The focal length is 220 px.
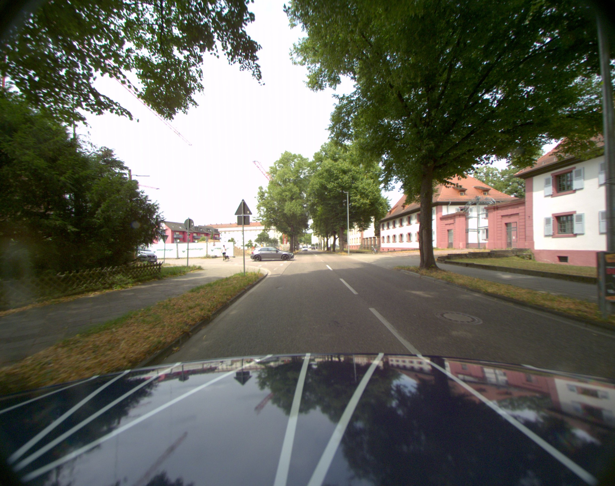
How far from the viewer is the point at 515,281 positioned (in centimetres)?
769

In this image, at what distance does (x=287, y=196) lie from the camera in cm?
3250

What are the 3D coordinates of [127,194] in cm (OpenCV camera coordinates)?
(-700, -194, 831)

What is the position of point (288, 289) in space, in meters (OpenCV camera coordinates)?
(-0.74, 1.65, 8.06)

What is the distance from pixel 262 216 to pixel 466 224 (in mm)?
30699

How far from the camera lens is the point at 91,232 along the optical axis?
7.18 m

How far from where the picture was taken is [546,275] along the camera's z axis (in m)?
8.23

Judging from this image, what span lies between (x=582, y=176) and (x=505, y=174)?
29.2 m

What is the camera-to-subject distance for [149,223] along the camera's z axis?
9.51m

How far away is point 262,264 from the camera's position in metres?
18.7

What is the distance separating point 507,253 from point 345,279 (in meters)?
16.4

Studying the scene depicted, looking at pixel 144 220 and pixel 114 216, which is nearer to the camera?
pixel 114 216

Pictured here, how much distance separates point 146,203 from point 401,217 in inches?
1605

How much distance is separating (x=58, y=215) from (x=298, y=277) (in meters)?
8.74

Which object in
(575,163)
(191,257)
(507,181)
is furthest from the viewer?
(507,181)

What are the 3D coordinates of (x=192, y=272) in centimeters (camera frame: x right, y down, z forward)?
(-615, 141, 1143)

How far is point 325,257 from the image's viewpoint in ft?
74.0

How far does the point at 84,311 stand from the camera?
17.2 feet

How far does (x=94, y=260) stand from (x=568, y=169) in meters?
27.1

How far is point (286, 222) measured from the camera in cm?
3923

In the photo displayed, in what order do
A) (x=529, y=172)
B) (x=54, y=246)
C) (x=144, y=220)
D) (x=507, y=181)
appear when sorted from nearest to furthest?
(x=54, y=246) → (x=144, y=220) → (x=529, y=172) → (x=507, y=181)

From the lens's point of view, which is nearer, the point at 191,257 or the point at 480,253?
the point at 480,253

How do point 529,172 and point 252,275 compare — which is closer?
point 252,275
